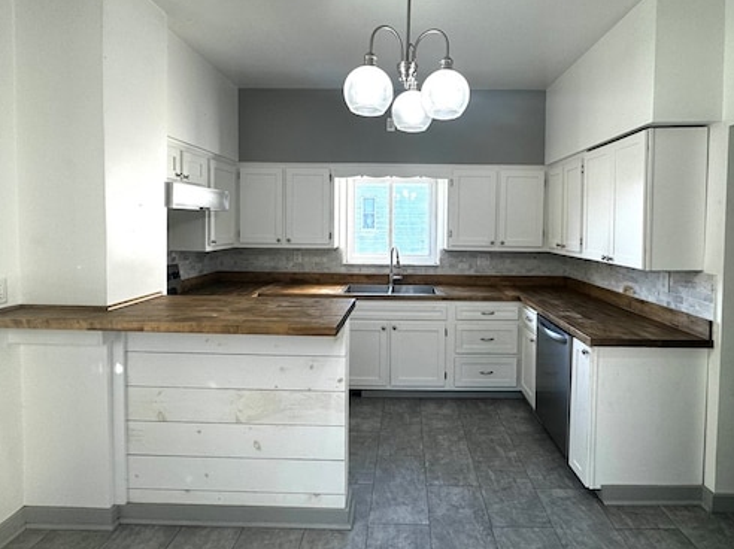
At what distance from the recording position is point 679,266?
2.30 m

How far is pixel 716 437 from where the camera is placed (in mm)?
2285

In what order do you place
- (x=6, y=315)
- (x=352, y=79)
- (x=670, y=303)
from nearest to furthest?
(x=352, y=79) < (x=6, y=315) < (x=670, y=303)

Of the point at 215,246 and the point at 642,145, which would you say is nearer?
the point at 642,145

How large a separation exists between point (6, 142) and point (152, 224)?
0.74 metres

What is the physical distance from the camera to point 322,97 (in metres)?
4.12

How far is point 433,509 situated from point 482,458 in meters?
0.63

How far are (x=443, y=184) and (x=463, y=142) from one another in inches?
17.0

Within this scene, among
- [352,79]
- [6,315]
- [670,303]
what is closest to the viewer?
[352,79]

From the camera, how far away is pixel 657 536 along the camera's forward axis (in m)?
2.16

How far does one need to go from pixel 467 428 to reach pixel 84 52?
322cm

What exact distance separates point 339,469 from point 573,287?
110 inches

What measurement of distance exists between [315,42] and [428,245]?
2142mm

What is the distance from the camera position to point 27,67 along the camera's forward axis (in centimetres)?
220

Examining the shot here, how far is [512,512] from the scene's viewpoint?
7.78ft

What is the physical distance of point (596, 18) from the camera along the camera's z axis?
2482 millimetres

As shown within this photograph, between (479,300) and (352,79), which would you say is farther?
(479,300)

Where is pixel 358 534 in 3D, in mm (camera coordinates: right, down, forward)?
(-30, 1220, 2232)

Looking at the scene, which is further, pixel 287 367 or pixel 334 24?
pixel 334 24

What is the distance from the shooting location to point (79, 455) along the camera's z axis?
231cm

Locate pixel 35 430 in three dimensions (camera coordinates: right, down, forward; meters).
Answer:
(-1.58, 0.74, 2.33)

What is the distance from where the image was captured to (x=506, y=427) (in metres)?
3.35

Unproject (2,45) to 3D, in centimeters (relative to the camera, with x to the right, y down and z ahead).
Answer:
(-168, -106, 213)
